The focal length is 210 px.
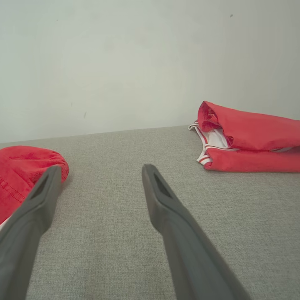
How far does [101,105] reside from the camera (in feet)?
1.882

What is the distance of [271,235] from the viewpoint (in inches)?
8.19

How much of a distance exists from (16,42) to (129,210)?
1.723 ft

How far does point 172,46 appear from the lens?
1.754 ft

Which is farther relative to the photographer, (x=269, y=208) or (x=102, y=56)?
(x=102, y=56)

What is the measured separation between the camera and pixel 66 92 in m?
0.544

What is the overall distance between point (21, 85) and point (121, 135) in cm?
34.2

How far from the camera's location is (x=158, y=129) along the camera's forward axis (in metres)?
0.450

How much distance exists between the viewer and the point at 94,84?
0.547m

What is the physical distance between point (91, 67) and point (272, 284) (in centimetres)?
54.2

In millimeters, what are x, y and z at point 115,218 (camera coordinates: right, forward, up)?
(-36, 214, -75)

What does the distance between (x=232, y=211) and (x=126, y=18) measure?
478mm

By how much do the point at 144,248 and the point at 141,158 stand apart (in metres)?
0.160

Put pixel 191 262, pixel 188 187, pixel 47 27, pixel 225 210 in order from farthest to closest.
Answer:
pixel 47 27
pixel 188 187
pixel 225 210
pixel 191 262

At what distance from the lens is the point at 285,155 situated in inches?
11.89

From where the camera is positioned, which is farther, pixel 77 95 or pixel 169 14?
pixel 77 95

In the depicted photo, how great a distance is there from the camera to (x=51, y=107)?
1.825ft

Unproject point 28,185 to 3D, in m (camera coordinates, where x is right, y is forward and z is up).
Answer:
(-0.124, 0.189, -0.036)

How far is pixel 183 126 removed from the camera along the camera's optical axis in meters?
0.462

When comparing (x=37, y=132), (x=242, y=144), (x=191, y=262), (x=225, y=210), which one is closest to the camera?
(x=191, y=262)

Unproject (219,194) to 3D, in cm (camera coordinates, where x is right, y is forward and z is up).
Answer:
(8.1, 25.3, -5.3)

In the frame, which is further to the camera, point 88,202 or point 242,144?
point 242,144

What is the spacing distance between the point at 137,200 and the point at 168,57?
0.425 meters
